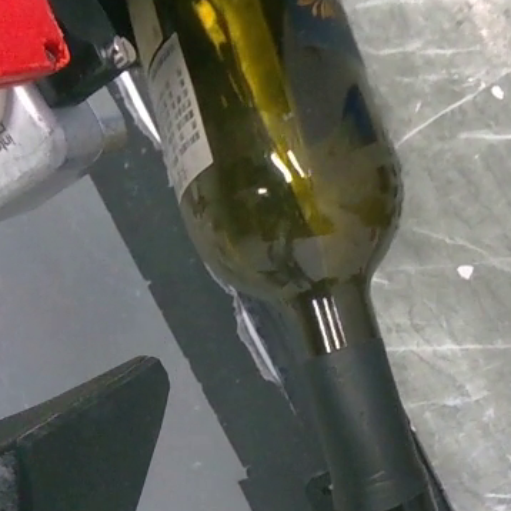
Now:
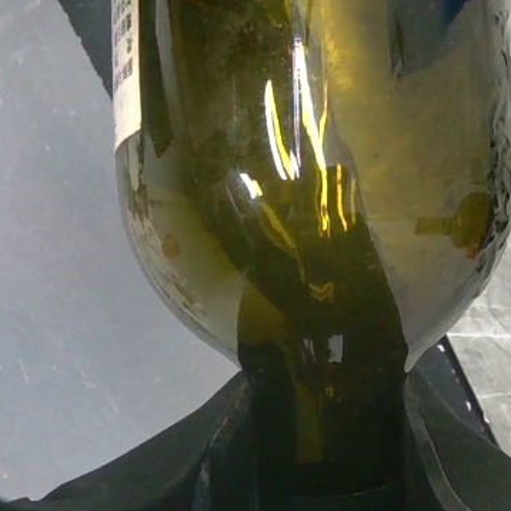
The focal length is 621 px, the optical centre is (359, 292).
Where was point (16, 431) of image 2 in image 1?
out of view
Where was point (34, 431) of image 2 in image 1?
out of view
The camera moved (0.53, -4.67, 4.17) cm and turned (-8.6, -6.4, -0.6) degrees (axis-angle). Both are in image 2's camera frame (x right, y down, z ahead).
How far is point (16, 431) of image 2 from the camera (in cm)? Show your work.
Match in image 1: out of view, so can't triangulate
Estimated depth ≈ 47.0 cm
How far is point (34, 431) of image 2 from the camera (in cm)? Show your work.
Match in image 1: out of view, so can't triangulate
Estimated depth ≈ 46.5 cm
